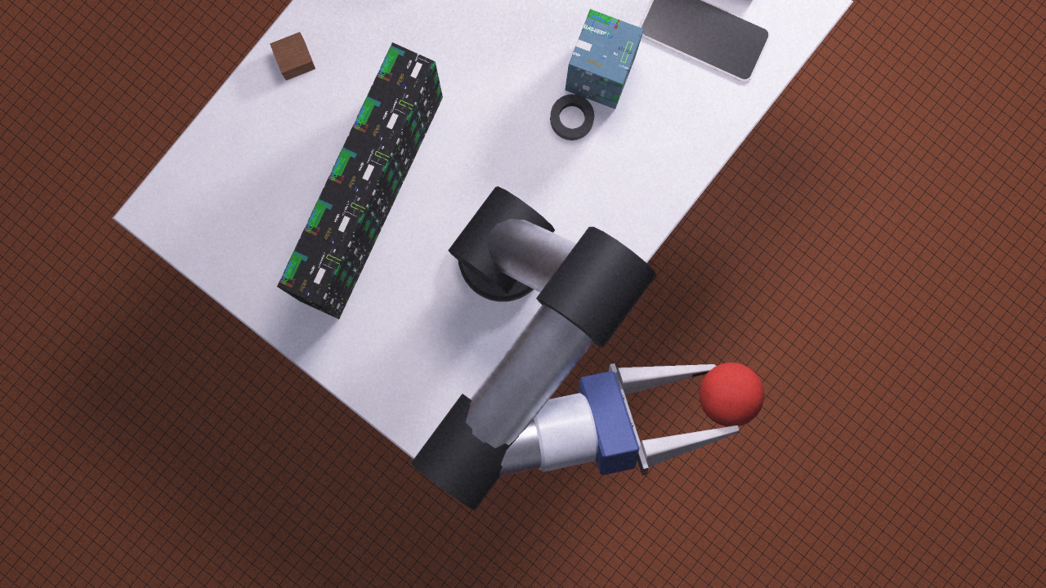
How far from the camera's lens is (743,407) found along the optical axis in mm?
1648

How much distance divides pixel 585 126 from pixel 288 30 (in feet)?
1.279

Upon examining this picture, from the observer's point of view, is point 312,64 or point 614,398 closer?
point 614,398

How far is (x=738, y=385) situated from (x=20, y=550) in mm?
1438

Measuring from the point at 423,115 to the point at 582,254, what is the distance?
40.1 cm

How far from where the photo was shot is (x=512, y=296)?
1898 mm

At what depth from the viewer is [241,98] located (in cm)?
195.3

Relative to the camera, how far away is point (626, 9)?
196.6 centimetres

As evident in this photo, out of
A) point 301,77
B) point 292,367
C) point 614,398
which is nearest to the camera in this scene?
point 614,398

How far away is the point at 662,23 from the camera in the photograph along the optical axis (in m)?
1.956

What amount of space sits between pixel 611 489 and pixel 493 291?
0.788 metres

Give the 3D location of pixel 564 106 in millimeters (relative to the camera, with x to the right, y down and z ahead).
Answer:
(51, -231, 1939)

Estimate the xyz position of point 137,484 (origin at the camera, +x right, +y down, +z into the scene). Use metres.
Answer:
(-0.635, 0.314, 2.588)

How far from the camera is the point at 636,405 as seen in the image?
260.4 cm

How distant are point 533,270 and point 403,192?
0.369 meters

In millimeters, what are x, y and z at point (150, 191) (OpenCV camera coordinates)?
(-460, -127, 1942)

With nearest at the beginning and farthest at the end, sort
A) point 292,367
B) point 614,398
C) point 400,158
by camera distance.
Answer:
point 614,398
point 400,158
point 292,367

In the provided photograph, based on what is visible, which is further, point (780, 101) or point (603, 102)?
point (780, 101)

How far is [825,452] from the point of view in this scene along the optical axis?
8.525 feet

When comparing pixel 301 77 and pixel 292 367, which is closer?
pixel 301 77

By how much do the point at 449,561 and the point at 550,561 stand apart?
16.6cm

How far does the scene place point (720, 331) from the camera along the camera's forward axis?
2616mm

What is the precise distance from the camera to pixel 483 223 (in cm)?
173.3
